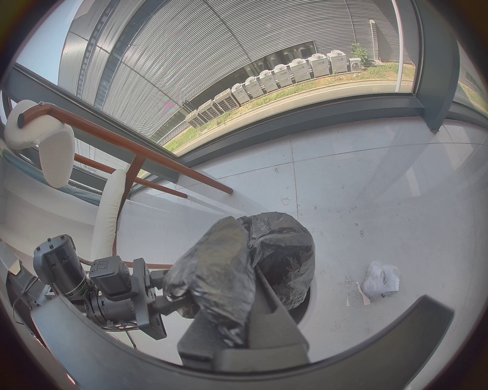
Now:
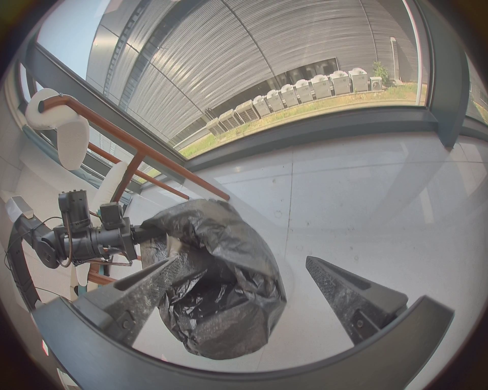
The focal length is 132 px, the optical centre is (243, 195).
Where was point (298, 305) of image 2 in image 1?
[317, 282]
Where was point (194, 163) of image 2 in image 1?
[186, 159]
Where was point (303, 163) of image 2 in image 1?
[302, 150]
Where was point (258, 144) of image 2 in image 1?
[255, 135]
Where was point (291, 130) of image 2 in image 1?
[287, 119]
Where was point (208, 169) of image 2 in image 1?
[203, 165]
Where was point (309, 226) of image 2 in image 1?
[317, 209]
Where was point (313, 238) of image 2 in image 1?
[321, 220]
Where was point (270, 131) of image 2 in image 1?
[265, 121]
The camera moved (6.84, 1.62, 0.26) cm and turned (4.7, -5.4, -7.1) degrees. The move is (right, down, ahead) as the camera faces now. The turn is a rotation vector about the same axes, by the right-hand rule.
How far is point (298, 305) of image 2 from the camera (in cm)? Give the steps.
Same point in image 1: (317, 282)
Lens distortion: too large to triangulate
Depth: about 27.1 cm
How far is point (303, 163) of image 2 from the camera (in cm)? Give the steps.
Same point in image 1: (302, 150)
Lens distortion: too large to triangulate
Depth: about 45.8 cm
